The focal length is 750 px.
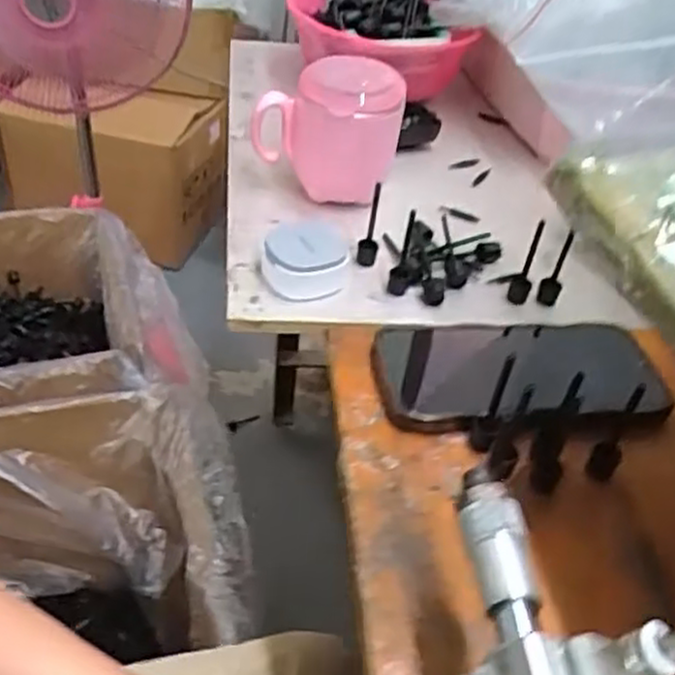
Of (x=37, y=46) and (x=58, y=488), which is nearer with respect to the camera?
(x=58, y=488)

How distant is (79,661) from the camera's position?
36.9 centimetres

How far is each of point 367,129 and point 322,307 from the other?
0.457 ft

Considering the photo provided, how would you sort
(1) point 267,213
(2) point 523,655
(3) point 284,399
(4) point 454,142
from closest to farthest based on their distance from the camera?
(2) point 523,655 → (1) point 267,213 → (4) point 454,142 → (3) point 284,399

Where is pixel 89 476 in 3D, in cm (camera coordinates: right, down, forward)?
(-26.5, 14.9, 78.3)

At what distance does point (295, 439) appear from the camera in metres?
1.331

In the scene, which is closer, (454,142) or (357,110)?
(357,110)

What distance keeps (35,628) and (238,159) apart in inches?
16.09

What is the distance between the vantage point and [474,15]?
2.180ft

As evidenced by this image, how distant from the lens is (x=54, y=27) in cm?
92.4

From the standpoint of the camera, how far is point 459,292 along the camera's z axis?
1.728 ft

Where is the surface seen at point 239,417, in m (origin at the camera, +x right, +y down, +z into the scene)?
(-0.181, 0.149, 1.368)

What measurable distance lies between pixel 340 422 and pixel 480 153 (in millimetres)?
359

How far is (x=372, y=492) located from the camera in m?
0.383

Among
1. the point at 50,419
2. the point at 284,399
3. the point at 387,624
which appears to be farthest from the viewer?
the point at 284,399

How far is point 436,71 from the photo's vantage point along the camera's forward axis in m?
0.686

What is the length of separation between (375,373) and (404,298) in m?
0.097

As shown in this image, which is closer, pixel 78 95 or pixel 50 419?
pixel 50 419

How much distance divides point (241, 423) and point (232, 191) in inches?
31.91

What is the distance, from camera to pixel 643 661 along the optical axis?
0.713 feet

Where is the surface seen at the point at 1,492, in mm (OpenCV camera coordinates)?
(-357, 165, 776)

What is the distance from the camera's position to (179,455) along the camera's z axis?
74.0cm
